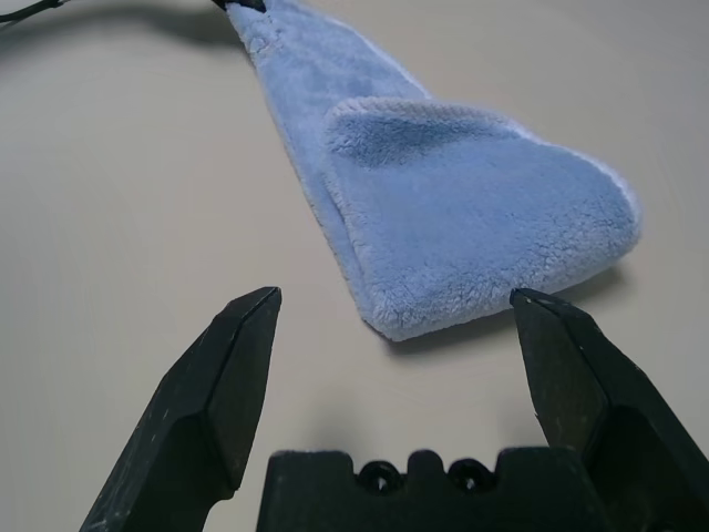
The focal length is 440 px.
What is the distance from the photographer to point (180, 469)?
70 millimetres

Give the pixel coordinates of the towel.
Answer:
[465, 200]

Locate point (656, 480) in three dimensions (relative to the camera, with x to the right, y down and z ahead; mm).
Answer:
(47, 32, 65)

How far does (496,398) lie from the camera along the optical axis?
16.0 cm

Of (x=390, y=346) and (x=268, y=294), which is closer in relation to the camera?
(x=268, y=294)

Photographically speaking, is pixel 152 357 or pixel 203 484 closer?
pixel 203 484

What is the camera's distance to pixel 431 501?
55mm

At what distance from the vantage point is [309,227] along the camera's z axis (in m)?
0.203

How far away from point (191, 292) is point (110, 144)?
0.109 m

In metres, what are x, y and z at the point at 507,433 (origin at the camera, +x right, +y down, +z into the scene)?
(0.056, 0.058, 0.152)

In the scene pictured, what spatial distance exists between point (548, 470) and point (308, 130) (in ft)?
0.672

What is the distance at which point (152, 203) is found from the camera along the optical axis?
0.203 metres

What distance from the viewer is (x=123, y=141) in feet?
0.752

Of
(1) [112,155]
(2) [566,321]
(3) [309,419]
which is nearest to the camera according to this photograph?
(2) [566,321]

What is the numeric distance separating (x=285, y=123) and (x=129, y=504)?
21.5cm

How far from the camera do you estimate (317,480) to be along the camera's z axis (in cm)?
5.8

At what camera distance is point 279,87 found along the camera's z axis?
259 mm
